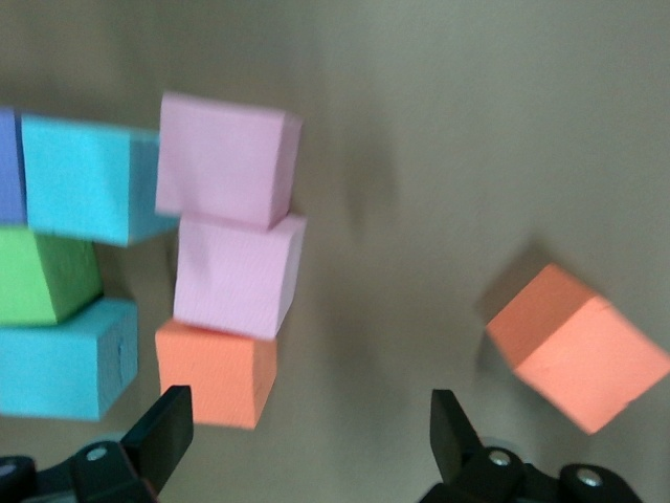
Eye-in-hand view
- An arm moving in from the image's left side grabs the first object it reaches horizontally. Which is it, the orange block at [566, 343] or the green block at [49, 275]?
= the green block
- If a plan requires the green block at [49, 275] to be left of the gripper in the camera view, is that requirement met?
= yes
- If crop_x is updated from the pink cube at [226, 159]'s center x to the orange block at [566, 343]'s center x, does the crop move toward the left or right?
= right
